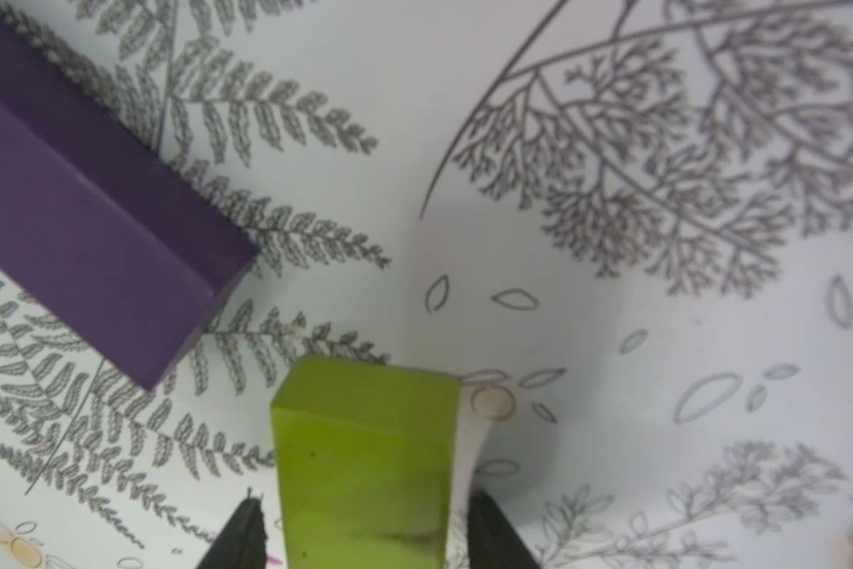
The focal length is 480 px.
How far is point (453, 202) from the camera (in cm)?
7.3
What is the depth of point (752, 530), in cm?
8.2
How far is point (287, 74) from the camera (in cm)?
7.2
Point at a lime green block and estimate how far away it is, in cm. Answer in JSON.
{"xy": [364, 423], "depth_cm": 7.8}
